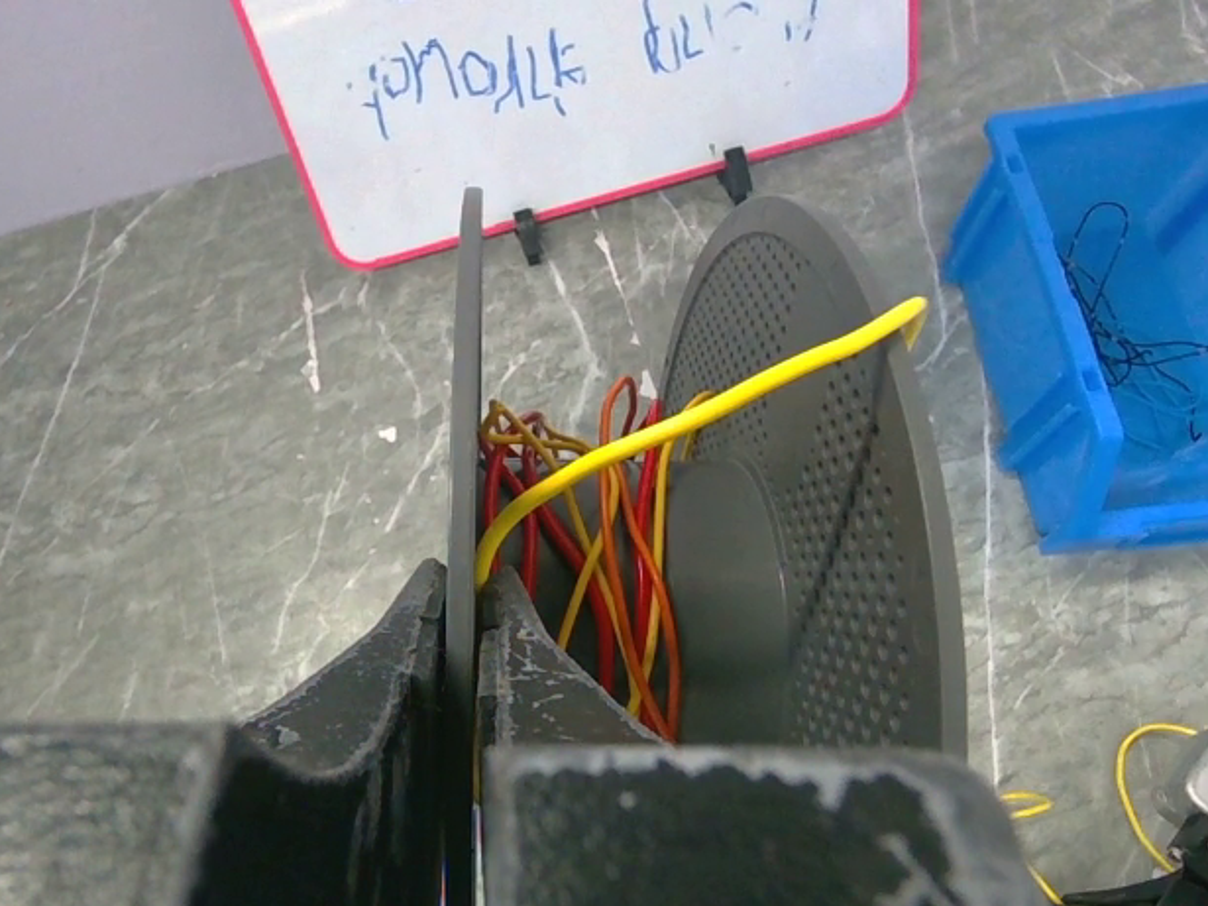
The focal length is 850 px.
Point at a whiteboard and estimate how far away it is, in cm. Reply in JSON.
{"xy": [562, 103], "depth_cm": 56.1}
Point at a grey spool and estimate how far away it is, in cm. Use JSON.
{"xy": [810, 568], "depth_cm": 17.5}
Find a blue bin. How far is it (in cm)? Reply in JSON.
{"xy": [1146, 260], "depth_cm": 54.8}
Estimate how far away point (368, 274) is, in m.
0.64
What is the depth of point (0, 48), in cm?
57.2
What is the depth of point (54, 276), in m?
0.68
